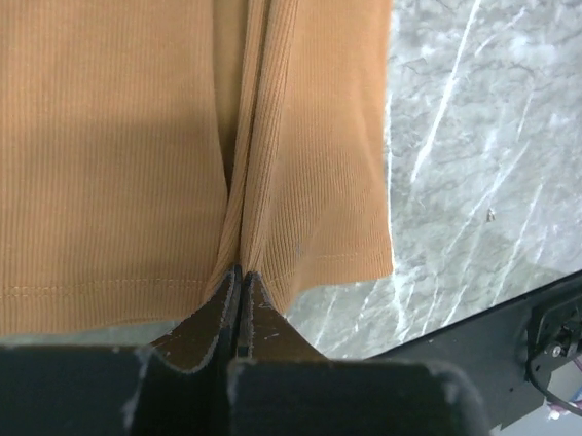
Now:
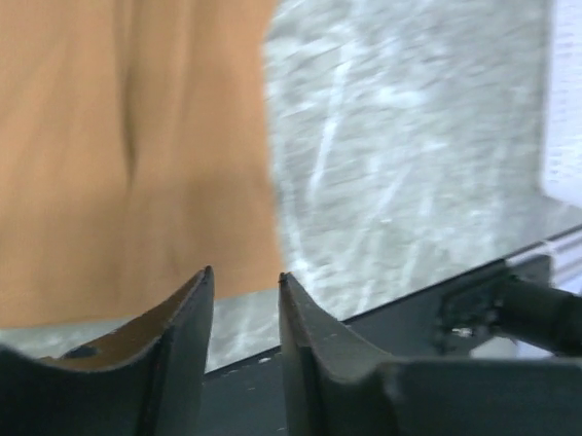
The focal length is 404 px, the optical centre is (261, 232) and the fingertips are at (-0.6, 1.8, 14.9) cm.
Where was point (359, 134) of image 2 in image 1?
[478, 98]
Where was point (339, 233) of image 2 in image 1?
[439, 227]
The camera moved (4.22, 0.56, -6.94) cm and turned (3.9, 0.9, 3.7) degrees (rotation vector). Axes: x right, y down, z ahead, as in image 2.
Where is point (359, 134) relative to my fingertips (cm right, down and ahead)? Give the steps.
Same point in image 1: (478, 98)
Lens distortion: small
Corrected for the turn = (478, 98) rotated by (-3.9, -0.9, -3.7) degrees = (458, 116)
Parallax in x = 458 - 359 = 99 px
Pixels from centre = 458 - 261 = 197 px
Depth = (focal length * move right - pixels from centre * move ahead) / parallax = (404 * 4.22 - 197 * (-6.94)) / 99 = (1704.88 - (-1367.18)) / 99 = 3072.06 / 99 = 31.0 cm
Right of the camera = (x - centre x) * depth / focal length = (359 - 261) * 31.0 / 404 = 7.5 cm
Down from the camera = (y - centre y) * depth / focal length = (134 - 232) * 31.0 / 404 = -7.5 cm
Offset = (right, down, depth) - fingertips = (7.5, -7.5, 31.0) - (-0.6, 1.8, 14.9) = (8.1, -9.3, 16.1) cm
Is that point where the fingertips would close? no
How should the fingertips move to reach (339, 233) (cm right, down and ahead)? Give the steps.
Same point in image 1: (439, 227)
Lens distortion: small
Corrected for the turn = (439, 227) rotated by (-3.9, -0.9, -3.7) degrees = (432, 243)
Parallax in x = 432 - 339 = 93 px
Pixels from centre = 432 - 261 = 171 px
Depth = (focal length * move right - pixels from centre * move ahead) / parallax = (404 * 4.22 - 171 * (-6.94)) / 93 = (1704.88 - (-1186.74)) / 93 = 2891.62 / 93 = 31.1 cm
Right of the camera = (x - centre x) * depth / focal length = (339 - 261) * 31.1 / 404 = 6.0 cm
Down from the camera = (y - centre y) * depth / focal length = (233 - 232) * 31.1 / 404 = 0.1 cm
Offset = (right, down, depth) - fingertips = (6.0, 0.1, 31.1) - (-0.6, 1.8, 14.9) = (6.6, -1.7, 16.2) cm
Is that point where the fingertips would close? no
